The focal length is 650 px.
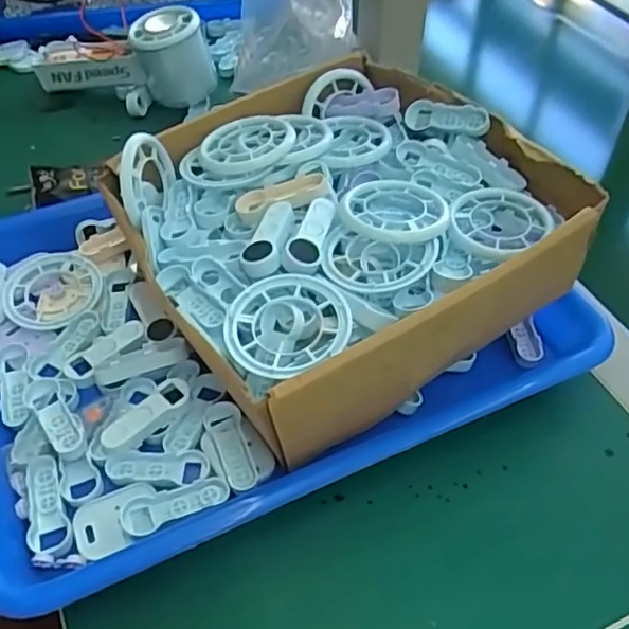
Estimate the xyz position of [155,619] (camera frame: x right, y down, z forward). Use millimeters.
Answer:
(-73, 139, 294)

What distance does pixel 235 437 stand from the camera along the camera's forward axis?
0.330 meters

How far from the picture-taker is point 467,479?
1.059 feet

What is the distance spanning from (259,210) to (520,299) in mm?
142

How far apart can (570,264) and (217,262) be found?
17.6 cm

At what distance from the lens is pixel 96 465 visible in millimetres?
321

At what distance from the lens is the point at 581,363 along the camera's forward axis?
332 millimetres

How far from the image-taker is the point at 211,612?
0.973 feet

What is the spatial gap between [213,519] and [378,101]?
0.853 feet

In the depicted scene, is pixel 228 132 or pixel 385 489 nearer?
pixel 385 489

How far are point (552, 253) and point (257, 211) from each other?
0.493 ft

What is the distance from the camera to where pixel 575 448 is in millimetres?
332

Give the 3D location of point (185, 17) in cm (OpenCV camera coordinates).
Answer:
(-9.8, -22.6, 49.3)

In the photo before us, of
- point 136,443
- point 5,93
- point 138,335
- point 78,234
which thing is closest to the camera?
point 136,443

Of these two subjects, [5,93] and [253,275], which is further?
[5,93]

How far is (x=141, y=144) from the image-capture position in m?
0.344

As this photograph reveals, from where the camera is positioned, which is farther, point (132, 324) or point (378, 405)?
point (132, 324)

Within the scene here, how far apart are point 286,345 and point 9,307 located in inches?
7.68

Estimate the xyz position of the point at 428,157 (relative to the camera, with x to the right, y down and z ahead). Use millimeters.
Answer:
(65, -90, 371)

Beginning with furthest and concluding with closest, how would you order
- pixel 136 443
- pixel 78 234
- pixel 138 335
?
pixel 78 234 → pixel 138 335 → pixel 136 443

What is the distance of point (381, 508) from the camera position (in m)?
0.316

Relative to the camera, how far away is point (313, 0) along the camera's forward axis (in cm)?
39.5

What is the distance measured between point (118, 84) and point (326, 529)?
41.0 centimetres
